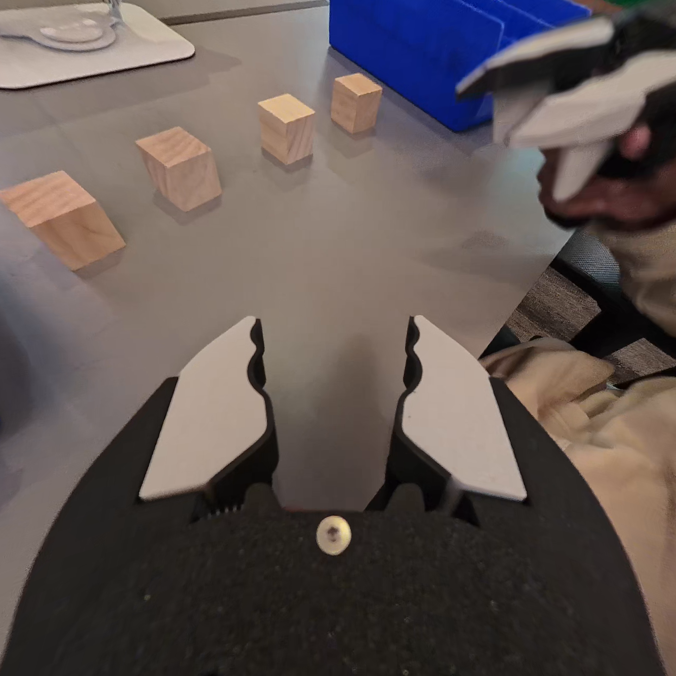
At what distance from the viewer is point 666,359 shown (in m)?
1.17

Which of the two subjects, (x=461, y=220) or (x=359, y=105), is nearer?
(x=461, y=220)

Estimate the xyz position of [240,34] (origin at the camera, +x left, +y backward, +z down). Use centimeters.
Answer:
(14.1, -41.2, -44.1)

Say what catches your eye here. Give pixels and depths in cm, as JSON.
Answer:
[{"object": "grey tabletop", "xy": [329, 256], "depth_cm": 23.9}]

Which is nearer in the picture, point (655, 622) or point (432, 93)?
point (655, 622)

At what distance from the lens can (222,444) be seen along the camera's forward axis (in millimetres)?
69

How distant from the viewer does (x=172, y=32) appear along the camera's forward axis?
37.4 centimetres

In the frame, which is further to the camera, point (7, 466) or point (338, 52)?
point (338, 52)

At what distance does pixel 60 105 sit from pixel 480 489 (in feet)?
1.49

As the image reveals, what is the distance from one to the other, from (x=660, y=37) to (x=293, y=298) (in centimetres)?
25.8

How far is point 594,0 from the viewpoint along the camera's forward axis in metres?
1.03

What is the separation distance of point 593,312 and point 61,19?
1.78m

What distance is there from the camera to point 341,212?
0.27m

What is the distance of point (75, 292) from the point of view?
190 mm

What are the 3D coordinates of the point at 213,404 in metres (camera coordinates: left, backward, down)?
(0.035, -0.079, 0.019)

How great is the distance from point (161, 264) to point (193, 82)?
276mm

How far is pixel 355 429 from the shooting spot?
0.18 metres

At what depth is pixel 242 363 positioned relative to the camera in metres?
0.09
